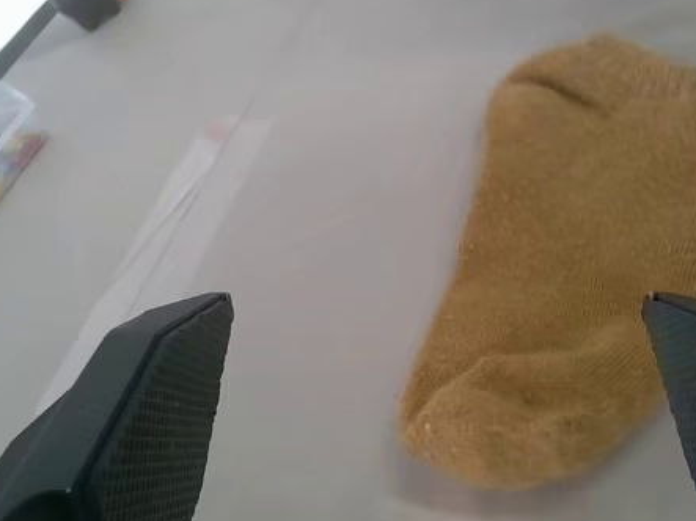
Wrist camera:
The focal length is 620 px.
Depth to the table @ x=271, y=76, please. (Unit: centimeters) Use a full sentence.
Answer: Seen from the camera, the table @ x=271, y=76 lies at a depth of 33.7 centimeters.
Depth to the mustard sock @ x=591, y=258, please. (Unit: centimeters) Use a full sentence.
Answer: Seen from the camera, the mustard sock @ x=591, y=258 lies at a depth of 16.9 centimeters.
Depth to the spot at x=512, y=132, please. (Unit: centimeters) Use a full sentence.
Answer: Seen from the camera, the spot at x=512, y=132 lies at a depth of 20.9 centimeters.
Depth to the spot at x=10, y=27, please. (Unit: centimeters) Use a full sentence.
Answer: Seen from the camera, the spot at x=10, y=27 lies at a depth of 74.3 centimeters.
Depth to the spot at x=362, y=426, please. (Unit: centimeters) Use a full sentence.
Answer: Seen from the camera, the spot at x=362, y=426 lies at a depth of 17.8 centimeters.
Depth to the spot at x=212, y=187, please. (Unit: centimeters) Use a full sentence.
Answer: Seen from the camera, the spot at x=212, y=187 lies at a depth of 30.1 centimeters.
